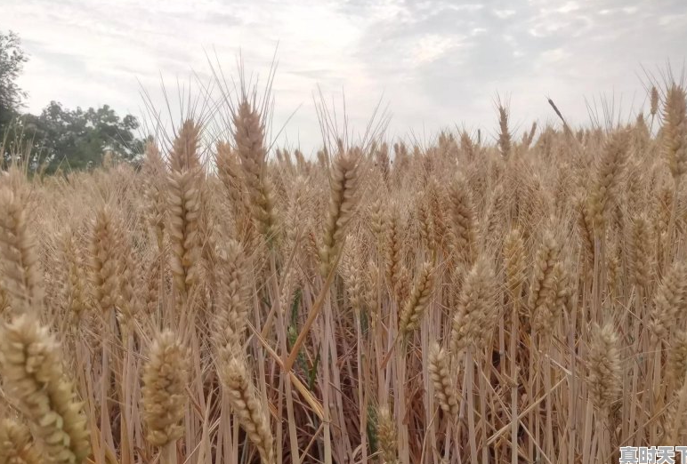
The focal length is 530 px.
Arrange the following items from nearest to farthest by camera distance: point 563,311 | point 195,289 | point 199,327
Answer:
point 195,289 < point 199,327 < point 563,311

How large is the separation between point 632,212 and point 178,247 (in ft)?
7.58

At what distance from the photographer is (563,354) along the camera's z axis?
7.65 ft

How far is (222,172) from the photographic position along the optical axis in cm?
156

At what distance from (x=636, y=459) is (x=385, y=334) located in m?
1.20

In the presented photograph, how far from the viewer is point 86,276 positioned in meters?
1.71

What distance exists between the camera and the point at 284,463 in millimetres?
2560

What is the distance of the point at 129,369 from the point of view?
4.72ft

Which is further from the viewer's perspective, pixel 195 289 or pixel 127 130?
pixel 127 130

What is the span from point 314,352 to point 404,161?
317 centimetres

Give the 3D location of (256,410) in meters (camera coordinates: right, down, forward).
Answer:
(-0.20, 0.41, 1.21)

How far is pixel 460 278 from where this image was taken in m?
2.31

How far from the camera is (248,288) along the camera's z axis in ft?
4.52

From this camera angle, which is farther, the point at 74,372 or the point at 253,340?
the point at 253,340

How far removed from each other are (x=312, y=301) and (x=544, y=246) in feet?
4.68

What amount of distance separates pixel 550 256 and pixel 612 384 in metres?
0.43

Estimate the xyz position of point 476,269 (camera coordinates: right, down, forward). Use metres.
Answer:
(0.40, 0.11, 1.58)

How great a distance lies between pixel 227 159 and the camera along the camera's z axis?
5.12ft

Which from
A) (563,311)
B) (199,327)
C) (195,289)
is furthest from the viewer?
(563,311)

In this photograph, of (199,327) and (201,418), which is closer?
(201,418)

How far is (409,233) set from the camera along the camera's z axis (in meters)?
2.80

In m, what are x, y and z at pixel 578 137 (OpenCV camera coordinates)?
(3.26, -1.31, 7.27)

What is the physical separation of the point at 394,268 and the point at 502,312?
61 cm
